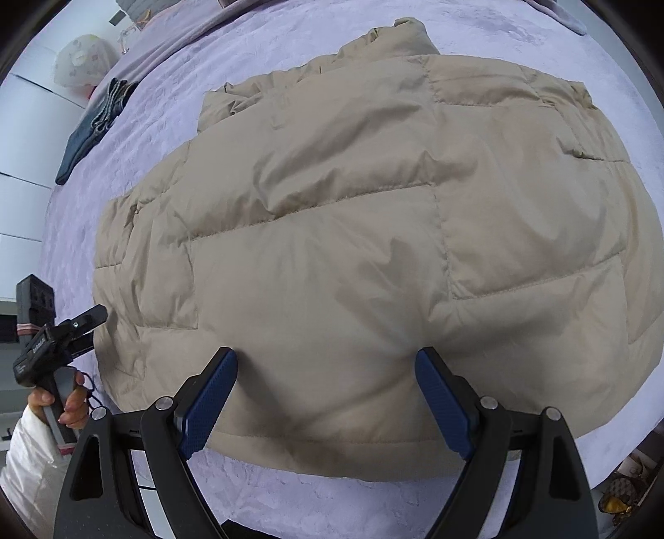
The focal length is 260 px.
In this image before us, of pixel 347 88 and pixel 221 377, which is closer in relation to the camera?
pixel 221 377

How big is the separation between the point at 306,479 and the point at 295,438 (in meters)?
0.07

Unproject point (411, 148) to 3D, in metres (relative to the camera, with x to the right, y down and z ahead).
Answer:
(0.045, -0.072, 0.118)

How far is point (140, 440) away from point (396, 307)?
0.385 feet

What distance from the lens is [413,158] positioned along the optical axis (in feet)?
0.39

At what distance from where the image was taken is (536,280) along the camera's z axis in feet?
0.32

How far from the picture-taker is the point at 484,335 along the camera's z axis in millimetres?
102

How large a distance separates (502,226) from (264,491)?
10.72 inches

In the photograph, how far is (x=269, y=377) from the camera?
13.2 cm

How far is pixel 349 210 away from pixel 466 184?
0.208ft

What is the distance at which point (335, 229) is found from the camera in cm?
12.7

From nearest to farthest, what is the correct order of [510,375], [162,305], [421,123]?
[510,375] < [421,123] < [162,305]

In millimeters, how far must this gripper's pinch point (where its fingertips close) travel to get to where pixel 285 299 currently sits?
36

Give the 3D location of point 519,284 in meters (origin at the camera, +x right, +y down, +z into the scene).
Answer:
(0.095, 0.000, 0.100)

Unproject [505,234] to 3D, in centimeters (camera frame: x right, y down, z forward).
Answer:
(8.9, -2.4, 10.2)

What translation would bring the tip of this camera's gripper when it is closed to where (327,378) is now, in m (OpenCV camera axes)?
(0.000, 0.011, -0.008)

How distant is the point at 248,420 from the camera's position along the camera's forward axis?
142mm

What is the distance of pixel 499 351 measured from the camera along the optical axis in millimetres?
99

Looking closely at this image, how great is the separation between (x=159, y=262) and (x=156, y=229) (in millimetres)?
30

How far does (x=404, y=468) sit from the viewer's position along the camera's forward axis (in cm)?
11.0

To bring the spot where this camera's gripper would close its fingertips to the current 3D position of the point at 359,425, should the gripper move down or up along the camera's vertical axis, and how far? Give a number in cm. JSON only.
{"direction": "down", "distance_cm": 3.8}

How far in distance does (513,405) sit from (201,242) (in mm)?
211

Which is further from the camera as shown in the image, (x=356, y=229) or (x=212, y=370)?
(x=356, y=229)

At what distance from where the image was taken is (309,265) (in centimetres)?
12.9

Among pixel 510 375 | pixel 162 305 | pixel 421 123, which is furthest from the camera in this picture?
pixel 162 305

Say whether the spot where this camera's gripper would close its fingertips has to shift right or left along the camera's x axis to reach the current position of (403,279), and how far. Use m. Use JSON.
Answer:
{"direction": "right", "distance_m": 0.035}
